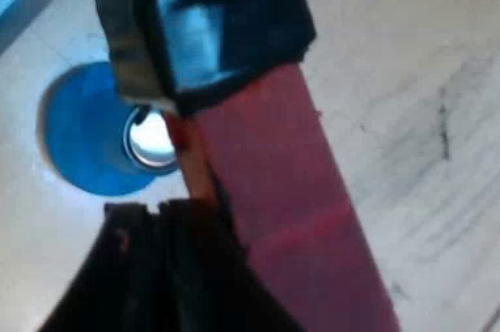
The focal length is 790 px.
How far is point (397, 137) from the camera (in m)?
0.34
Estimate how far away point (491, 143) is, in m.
0.35
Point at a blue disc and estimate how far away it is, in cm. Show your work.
Pixel: (85, 115)
Endpoints: (70, 71), (112, 195)
Size in pixels = √((112 − 70)² + (195 − 71)²) = 131 px
Physical size ≈ 4.9 cm
Distance from the camera = focal length × physical size ÷ size in pixels = 790 × 4.9 ÷ 131 = 29.5 cm
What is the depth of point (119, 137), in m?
0.24
